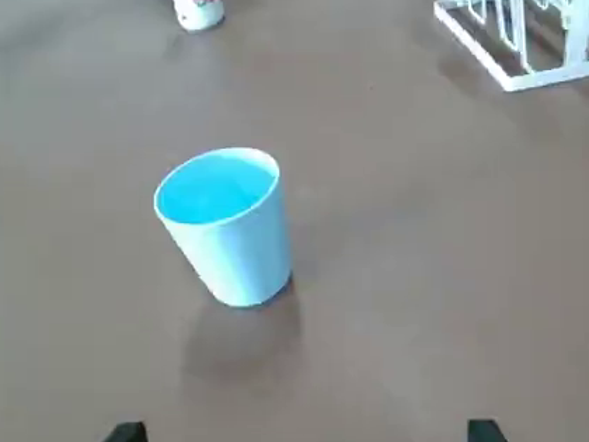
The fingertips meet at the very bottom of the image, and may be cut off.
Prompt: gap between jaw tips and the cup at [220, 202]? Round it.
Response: 23 cm.

